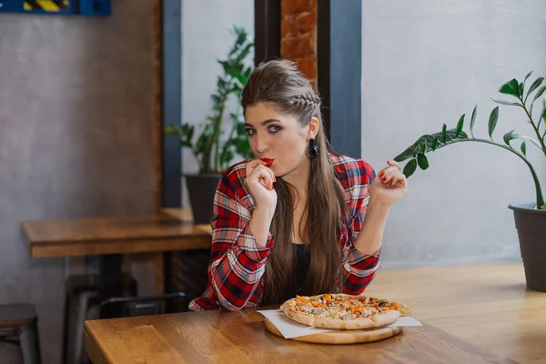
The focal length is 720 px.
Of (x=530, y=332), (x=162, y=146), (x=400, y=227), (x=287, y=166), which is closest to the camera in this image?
(x=530, y=332)

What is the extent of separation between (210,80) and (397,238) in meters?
2.10

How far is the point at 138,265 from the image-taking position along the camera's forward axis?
4.54 m

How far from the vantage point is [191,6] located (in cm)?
420

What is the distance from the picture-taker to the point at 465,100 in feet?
8.33

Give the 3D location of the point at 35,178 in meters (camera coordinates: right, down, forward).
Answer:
(-1.40, -0.02, 4.27)

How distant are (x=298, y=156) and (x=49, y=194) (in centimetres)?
278

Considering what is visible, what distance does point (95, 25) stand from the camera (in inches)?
170

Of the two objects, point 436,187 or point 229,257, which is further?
point 436,187

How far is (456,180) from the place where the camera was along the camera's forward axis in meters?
2.55

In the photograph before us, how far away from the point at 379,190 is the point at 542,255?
0.57 meters

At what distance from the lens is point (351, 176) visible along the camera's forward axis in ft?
6.83

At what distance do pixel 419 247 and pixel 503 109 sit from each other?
572mm

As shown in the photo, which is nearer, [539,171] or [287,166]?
[287,166]

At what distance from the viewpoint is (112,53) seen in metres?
4.36

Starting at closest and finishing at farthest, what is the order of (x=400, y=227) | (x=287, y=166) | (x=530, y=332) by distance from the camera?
(x=530, y=332), (x=287, y=166), (x=400, y=227)

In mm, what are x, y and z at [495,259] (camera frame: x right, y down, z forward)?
(800, 280, 2598)

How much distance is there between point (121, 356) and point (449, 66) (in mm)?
1651

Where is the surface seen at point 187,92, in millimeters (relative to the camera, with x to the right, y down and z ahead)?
(-502, -528, 4258)

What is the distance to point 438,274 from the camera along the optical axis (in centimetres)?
236

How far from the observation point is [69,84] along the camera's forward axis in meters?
4.29

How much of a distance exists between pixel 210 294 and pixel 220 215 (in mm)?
216

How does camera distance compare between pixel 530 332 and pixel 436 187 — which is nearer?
pixel 530 332
